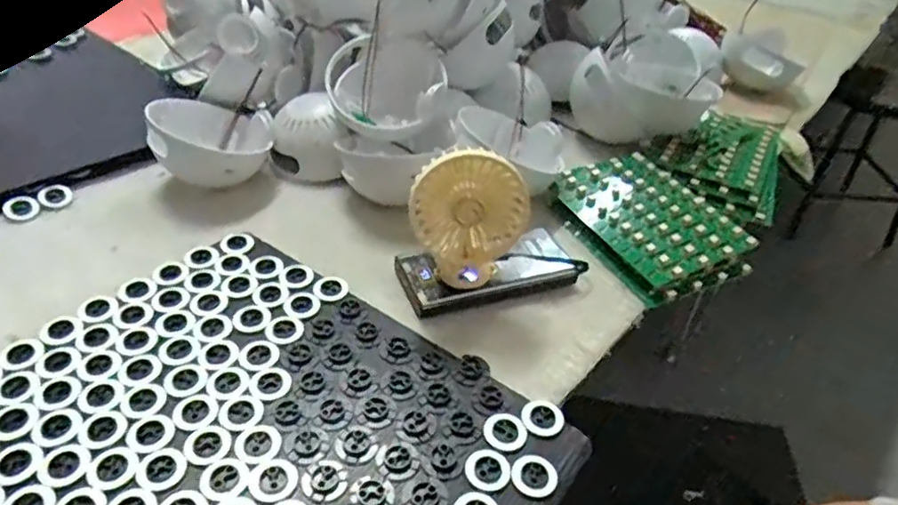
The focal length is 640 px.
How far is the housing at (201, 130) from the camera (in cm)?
64.4
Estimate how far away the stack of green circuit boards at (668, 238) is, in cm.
63.9
